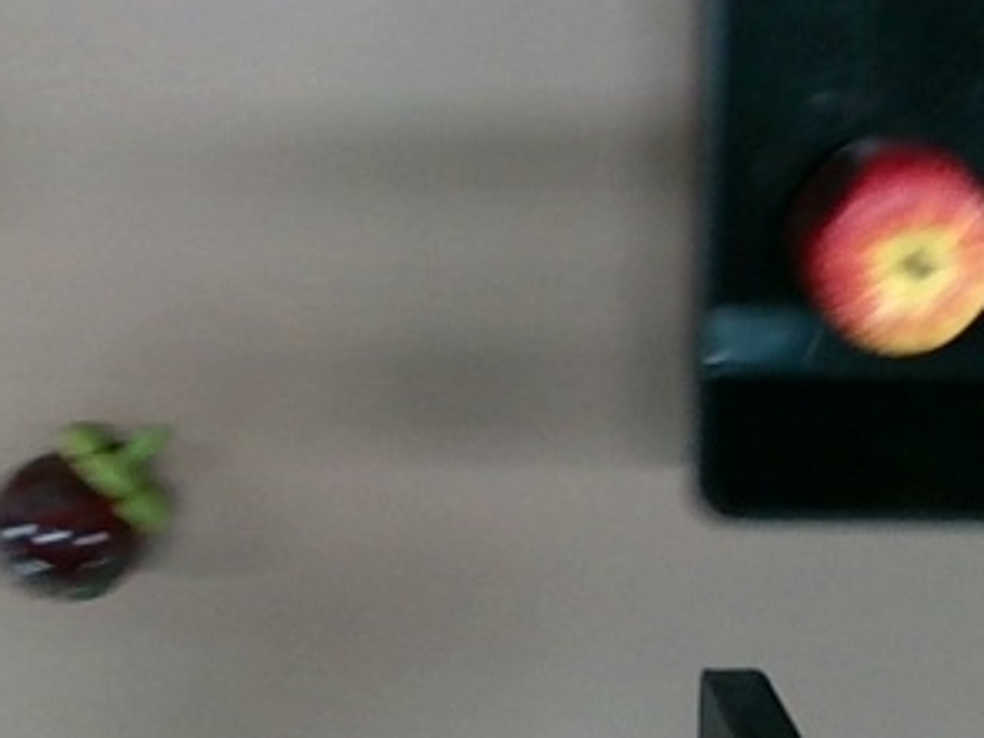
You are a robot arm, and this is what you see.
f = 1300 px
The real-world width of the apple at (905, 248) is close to 2.8 inches.
